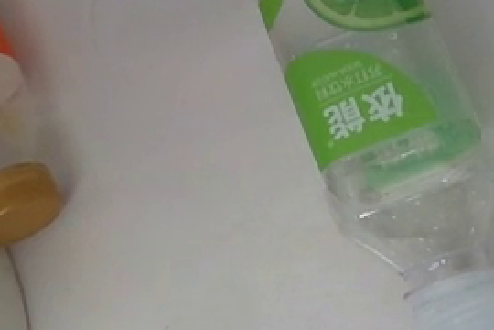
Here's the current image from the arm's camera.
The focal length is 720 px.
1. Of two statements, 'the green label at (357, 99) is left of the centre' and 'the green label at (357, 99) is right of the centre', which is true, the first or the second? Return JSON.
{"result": "the second"}
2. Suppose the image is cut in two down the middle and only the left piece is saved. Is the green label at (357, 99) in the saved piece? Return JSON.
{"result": "no"}
